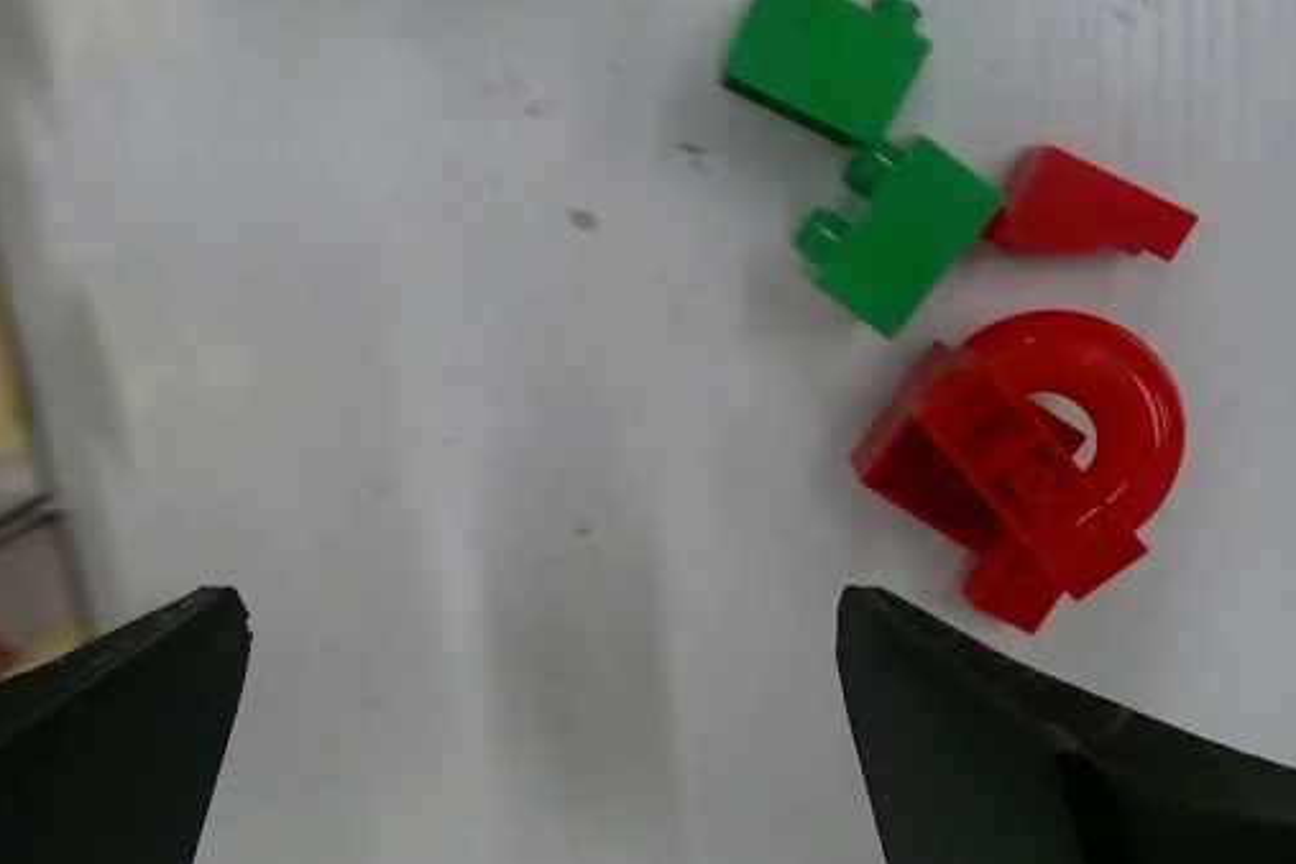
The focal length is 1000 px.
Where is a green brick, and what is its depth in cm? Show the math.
Pixel: (824, 60)
Edge pixels: (747, 10), (909, 87)
Apparent size = sqrt((909 - 747)^2 + (87 - 10)^2) = 179 px
True size ≈ 3.1 cm
Distance from the camera = focal length * true size / apparent size = 1000 * 3.1 / 179 = 17.3 cm
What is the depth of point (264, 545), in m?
0.25
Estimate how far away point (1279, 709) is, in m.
0.23
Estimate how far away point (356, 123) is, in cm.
21.4
